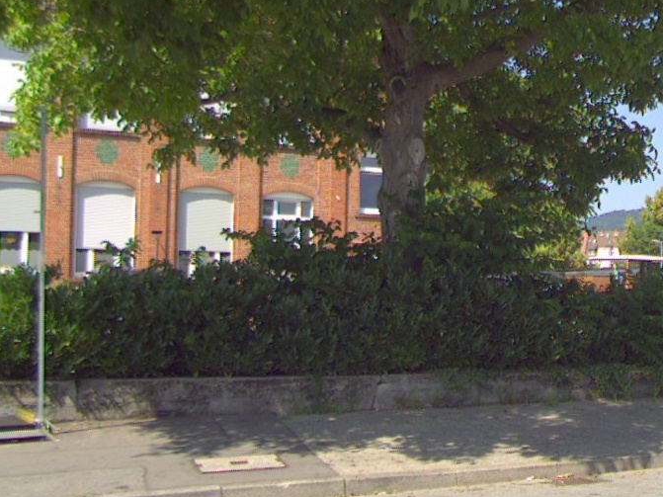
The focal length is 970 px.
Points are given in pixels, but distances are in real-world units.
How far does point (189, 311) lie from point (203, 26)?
331cm

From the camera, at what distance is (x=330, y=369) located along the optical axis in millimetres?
11344

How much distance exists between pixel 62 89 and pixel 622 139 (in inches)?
346

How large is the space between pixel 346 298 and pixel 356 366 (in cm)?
75

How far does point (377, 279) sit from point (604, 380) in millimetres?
3188

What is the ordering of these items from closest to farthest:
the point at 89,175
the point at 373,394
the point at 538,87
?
the point at 373,394 < the point at 538,87 < the point at 89,175

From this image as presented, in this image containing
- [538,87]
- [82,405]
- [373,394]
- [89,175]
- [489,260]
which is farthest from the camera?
[89,175]

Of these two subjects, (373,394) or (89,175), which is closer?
(373,394)

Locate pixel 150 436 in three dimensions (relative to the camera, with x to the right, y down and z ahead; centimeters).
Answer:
(-172, 176, 985)

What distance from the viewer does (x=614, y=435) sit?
31.4 ft

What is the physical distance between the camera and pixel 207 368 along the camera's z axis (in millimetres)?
11071

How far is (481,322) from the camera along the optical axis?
11.9 meters

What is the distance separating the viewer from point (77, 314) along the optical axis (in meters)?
10.6

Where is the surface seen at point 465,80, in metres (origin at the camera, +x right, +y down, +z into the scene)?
(2.08, -2.49, 14.88)

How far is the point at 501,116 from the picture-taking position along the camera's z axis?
50.7 feet

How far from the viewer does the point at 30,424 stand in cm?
994

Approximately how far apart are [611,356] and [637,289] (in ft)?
2.98

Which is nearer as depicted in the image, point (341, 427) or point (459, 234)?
point (341, 427)

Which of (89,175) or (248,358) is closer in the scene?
(248,358)

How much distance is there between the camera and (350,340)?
37.2ft

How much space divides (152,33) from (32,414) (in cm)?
386

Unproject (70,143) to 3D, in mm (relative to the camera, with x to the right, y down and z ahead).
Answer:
(-7583, -2974, 30481)

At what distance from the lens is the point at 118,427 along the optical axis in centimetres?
1020
